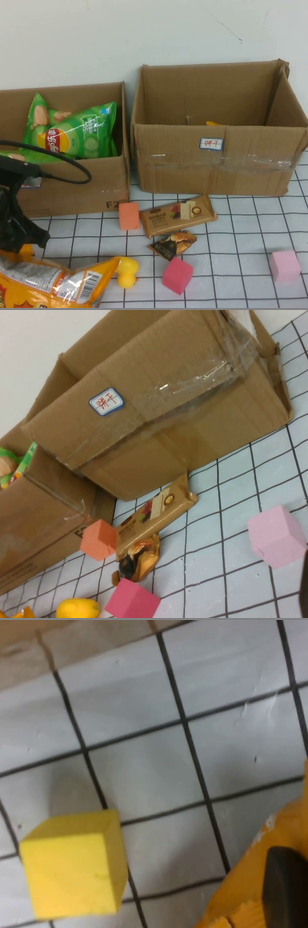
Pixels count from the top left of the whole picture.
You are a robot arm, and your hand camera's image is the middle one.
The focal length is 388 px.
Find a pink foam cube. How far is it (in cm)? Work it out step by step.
Position in the image: (276, 535)
Edge pixels: (265, 511), (288, 563)
Size in the image = √((288 − 265)² + (563 − 511)²) = 57 px
True size ≈ 5.0 cm
Depth = focal length × true size ÷ size in the image = 388 × 5.0 ÷ 57 = 34.0 cm
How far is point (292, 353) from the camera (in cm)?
53.0
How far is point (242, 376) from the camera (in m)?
0.40
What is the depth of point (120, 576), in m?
0.47
